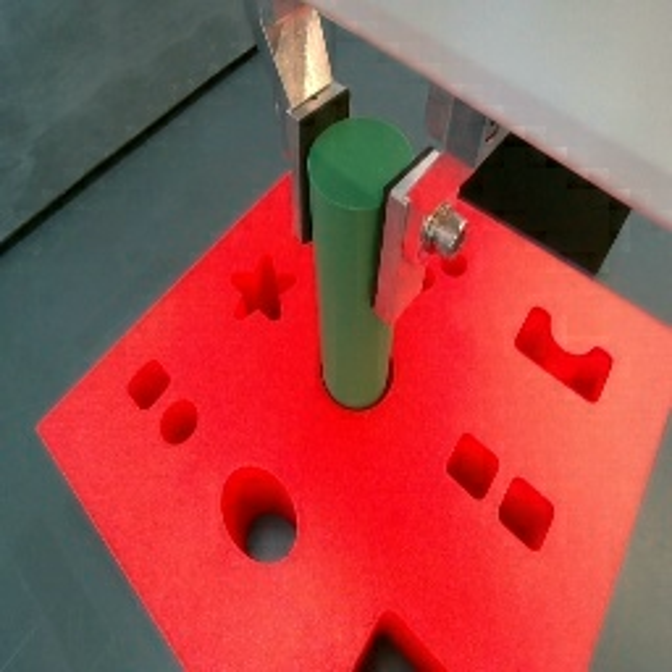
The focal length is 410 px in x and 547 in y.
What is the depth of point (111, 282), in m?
0.303
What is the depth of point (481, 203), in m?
0.316
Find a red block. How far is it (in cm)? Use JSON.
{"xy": [479, 515], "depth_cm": 16.6}
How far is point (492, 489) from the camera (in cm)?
17.1
